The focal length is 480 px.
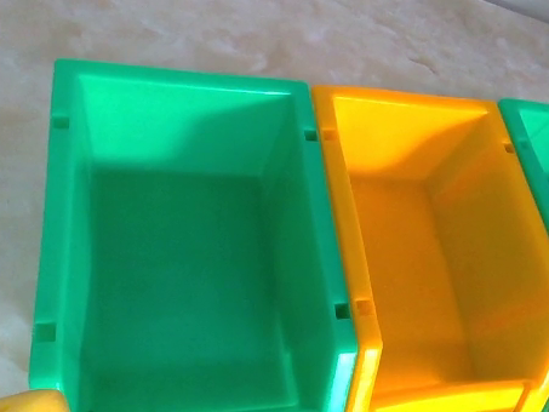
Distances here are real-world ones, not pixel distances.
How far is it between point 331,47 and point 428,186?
0.14m

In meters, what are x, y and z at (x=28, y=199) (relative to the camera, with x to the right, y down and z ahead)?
(-0.135, -0.003, 0.271)

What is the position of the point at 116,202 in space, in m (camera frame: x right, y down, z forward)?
(-0.090, -0.001, 0.279)

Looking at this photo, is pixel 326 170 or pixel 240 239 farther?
pixel 240 239

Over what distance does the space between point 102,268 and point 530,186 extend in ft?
0.79

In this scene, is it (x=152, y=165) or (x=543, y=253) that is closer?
(x=543, y=253)

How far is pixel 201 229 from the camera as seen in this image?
283 mm

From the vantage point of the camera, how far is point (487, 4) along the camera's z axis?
18.61 inches

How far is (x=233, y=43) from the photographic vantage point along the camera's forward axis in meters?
0.36

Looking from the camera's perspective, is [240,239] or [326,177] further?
[240,239]

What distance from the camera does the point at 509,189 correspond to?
264 mm

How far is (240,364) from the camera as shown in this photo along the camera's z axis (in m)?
0.25

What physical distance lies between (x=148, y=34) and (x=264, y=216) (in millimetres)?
159

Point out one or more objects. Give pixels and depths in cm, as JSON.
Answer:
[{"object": "green bin", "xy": [184, 264], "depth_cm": 27.1}]

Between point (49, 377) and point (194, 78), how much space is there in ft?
0.48

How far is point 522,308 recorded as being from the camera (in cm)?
25.5

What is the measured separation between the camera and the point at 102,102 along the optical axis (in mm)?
234

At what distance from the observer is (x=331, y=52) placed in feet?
1.26
